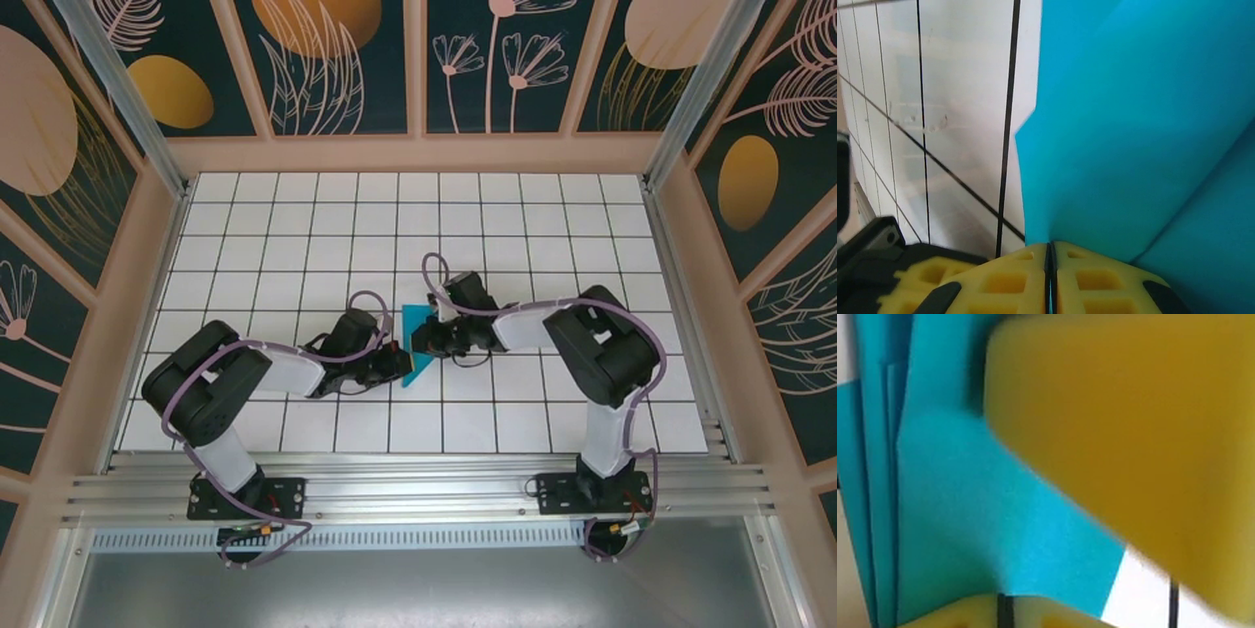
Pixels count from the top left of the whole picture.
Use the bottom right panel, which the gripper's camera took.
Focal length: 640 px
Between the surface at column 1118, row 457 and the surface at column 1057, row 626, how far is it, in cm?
2.7
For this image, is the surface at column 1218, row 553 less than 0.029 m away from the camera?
no
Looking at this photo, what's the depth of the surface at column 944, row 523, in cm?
8.6
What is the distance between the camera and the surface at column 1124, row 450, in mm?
68
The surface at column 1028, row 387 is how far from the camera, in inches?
2.9
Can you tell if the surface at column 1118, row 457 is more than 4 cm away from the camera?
yes
